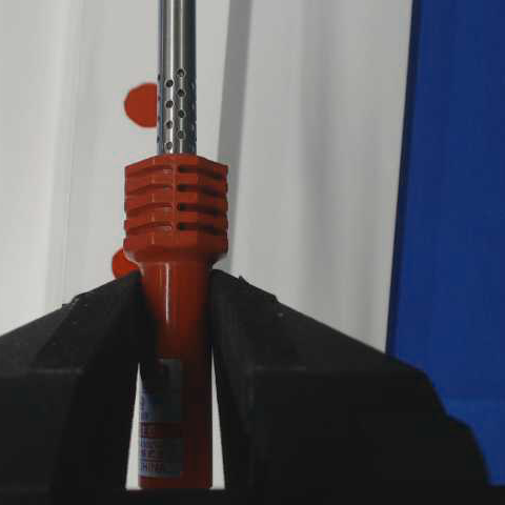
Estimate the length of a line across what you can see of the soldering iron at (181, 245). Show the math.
True size ~ 2.3 cm
Endpoints: (123, 241), (226, 248)
Apparent size = sqrt((226 - 123)**2 + (248 - 241)**2) = 103 px
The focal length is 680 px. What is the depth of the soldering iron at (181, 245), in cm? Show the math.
Depth = focal length * true size / apparent size = 680 * 2.3 / 103 = 15.2 cm
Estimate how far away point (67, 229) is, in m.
0.263
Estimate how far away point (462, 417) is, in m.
0.317
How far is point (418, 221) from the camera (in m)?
0.308
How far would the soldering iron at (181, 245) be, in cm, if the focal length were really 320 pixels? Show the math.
Depth = focal length * true size / apparent size = 320 * 2.3 / 103 = 7.1 cm
